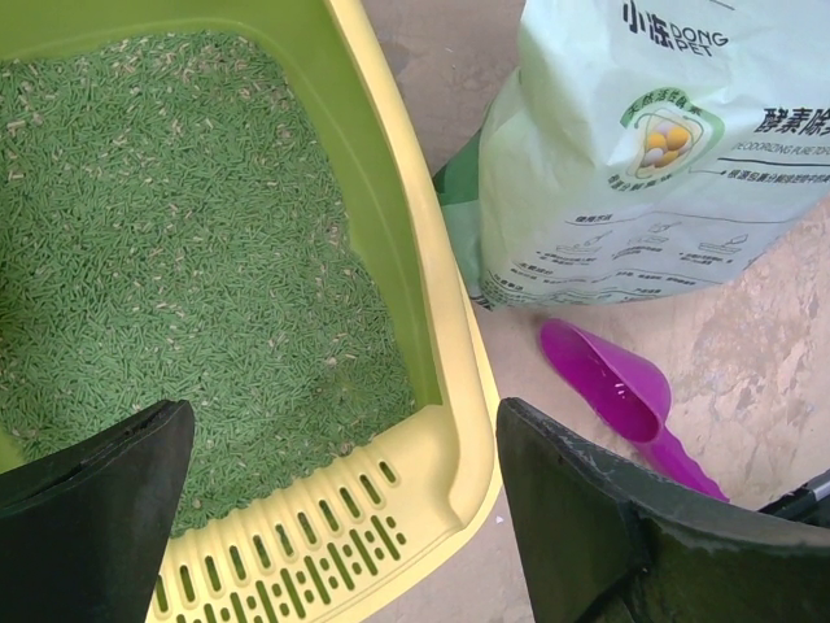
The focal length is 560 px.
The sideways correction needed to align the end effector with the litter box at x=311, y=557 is two centimetres left.
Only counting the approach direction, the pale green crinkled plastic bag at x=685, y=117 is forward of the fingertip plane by eleven centimetres.
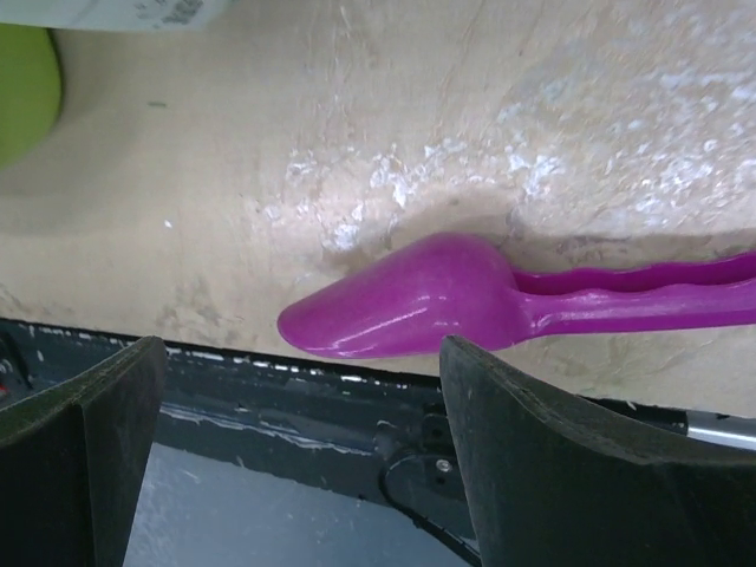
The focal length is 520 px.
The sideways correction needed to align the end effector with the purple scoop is six centimetres right.
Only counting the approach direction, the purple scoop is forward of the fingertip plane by five centimetres.
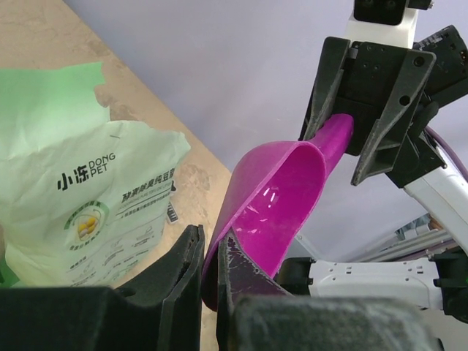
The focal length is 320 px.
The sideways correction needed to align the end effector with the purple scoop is two centimetres right.
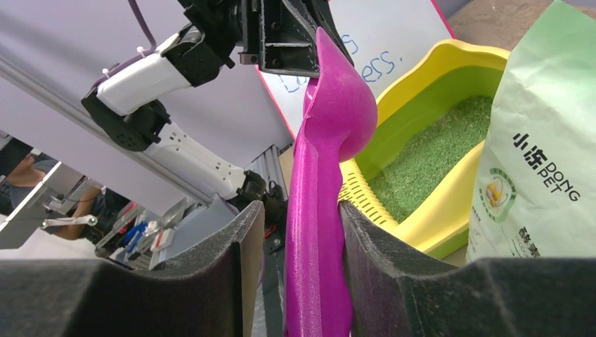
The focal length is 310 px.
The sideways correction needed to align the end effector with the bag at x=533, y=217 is seventeen centimetres right.
